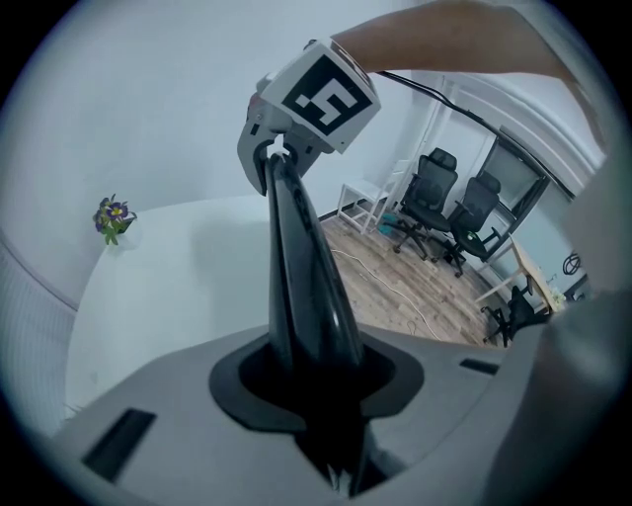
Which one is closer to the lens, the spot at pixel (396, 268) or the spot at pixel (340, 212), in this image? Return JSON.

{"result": "spot at pixel (396, 268)"}

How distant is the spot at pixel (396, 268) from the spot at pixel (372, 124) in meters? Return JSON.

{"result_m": 1.51}

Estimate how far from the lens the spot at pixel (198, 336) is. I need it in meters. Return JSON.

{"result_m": 0.19}

